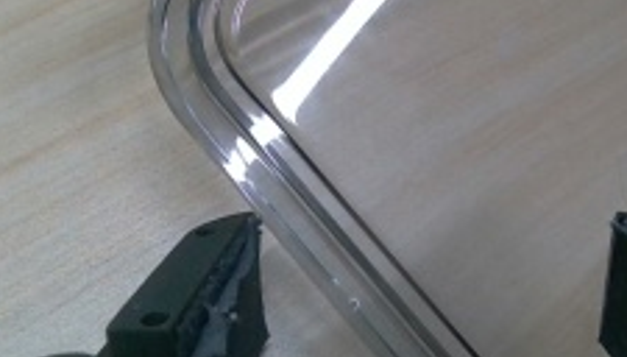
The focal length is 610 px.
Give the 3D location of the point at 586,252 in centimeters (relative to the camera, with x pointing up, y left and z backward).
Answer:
(-1.6, -6.1, -12.9)

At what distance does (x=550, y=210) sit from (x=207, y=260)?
3.39 inches

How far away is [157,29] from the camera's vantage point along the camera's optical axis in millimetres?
139

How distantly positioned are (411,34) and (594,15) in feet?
0.192

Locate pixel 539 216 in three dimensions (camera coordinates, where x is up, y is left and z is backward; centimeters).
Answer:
(-0.8, -5.1, -13.2)

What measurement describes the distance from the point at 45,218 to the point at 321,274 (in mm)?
51

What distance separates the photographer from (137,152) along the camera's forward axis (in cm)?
12.4

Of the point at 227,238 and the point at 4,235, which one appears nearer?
the point at 227,238

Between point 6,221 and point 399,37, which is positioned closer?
point 6,221

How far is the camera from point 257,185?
0.409 ft

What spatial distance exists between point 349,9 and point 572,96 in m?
0.061

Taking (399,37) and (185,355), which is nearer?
(185,355)

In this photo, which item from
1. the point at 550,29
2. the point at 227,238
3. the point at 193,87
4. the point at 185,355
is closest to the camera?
the point at 185,355

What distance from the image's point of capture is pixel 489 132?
14.1 cm

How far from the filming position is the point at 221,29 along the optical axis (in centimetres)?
14.2

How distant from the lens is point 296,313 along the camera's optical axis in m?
0.113

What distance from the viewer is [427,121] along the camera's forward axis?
0.458ft

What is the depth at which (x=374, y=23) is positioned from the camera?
151 millimetres

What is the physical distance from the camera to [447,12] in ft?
0.517

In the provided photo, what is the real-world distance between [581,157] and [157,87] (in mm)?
99

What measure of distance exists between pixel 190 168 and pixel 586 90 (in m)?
0.102

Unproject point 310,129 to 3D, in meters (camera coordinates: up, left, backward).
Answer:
(0.010, 0.000, -0.133)

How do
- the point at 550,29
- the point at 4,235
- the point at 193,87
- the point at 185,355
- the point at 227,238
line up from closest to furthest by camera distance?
the point at 185,355 → the point at 227,238 → the point at 4,235 → the point at 193,87 → the point at 550,29
